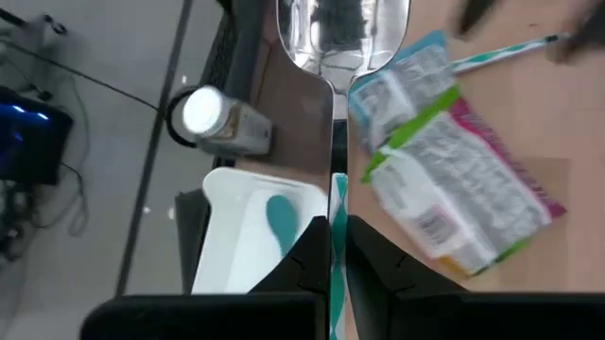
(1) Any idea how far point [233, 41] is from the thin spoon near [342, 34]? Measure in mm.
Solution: Close to 332 mm.
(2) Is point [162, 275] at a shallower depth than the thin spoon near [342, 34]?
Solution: no
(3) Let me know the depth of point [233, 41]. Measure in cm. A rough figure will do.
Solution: That's 40 cm.
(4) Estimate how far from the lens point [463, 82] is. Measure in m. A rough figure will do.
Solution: Point [463, 82] sits about 0.31 m away.
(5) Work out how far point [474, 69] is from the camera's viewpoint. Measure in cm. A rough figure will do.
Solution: The camera is 31 cm from point [474, 69].
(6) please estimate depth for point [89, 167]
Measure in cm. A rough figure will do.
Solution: 187 cm or so.
